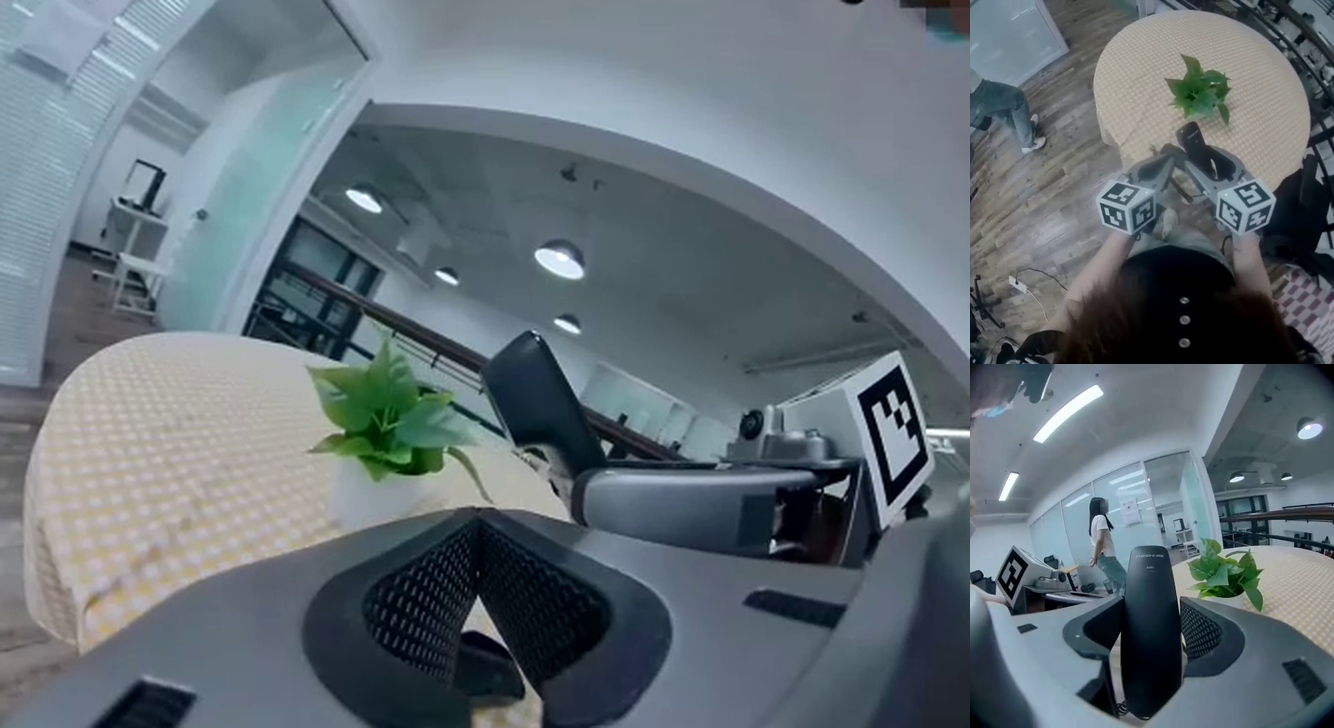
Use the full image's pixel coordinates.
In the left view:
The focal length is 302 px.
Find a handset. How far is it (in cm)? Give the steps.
Pixel: (538, 406)
Endpoints: (507, 431), (574, 394)
Apparent size = √((574 - 507)² + (431 - 394)²) = 77 px
Physical size ≈ 3.1 cm
Depth = focal length × physical size / apparent size = 302 × 3.1 / 77 = 12.2 cm
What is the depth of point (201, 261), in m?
1.492
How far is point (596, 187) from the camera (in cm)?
312.4
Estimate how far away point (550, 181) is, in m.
3.414
